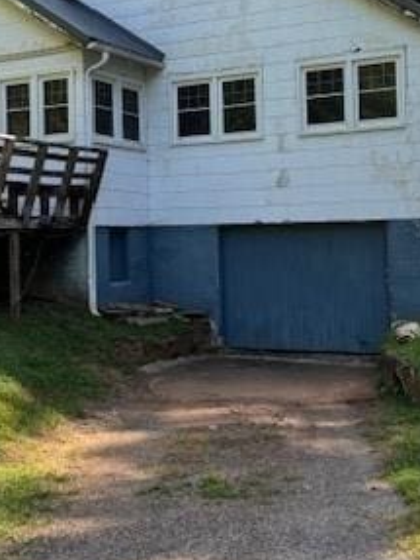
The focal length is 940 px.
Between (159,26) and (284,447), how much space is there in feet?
32.0

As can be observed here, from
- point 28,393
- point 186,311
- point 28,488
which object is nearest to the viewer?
point 28,488

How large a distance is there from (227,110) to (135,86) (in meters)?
1.74

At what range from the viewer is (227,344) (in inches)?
649

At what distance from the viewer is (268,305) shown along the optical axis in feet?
53.1

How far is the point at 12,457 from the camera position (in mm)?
8584

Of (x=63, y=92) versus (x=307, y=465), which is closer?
(x=307, y=465)

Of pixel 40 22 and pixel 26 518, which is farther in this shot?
pixel 40 22

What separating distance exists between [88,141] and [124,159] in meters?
0.95

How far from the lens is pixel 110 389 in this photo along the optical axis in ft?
39.4

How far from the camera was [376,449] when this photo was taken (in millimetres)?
8860

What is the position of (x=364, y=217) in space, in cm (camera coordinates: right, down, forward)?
(246, -101, 1503)

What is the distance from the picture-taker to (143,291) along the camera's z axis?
1677cm

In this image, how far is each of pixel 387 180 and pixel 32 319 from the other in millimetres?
5931

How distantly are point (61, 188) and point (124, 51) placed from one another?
266 centimetres

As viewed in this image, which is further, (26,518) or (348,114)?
(348,114)

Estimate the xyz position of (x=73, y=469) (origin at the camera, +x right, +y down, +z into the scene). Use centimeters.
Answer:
(-122, 167, 842)

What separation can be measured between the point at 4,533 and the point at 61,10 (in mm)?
11049

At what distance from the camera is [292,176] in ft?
50.9

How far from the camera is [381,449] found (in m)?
8.81

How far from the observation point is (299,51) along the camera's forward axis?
15.3m

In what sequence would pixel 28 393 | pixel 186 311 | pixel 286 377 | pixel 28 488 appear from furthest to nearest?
pixel 186 311, pixel 286 377, pixel 28 393, pixel 28 488

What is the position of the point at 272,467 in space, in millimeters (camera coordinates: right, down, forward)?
(539, 1619, 8305)
